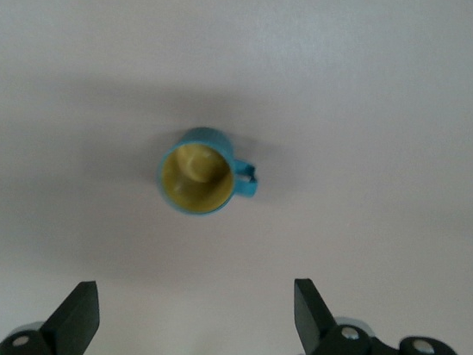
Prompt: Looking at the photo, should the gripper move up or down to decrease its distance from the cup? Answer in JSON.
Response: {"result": "up"}

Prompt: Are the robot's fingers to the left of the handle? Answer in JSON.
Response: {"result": true}

